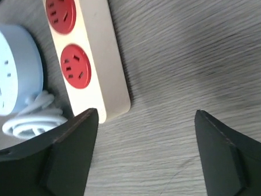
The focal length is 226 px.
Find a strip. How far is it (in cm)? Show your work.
Position in the image: (94, 52)
Edges: (54, 43), (114, 29)
Size in the image = √((114 - 54)² + (43 - 29)²) = 62 px
True size ≈ 5.1 cm
Distance = focal length × true size / size in the image = 226 × 5.1 / 62 = 18.6 cm
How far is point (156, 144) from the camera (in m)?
0.200
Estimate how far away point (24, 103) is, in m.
0.237
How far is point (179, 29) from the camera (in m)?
0.163
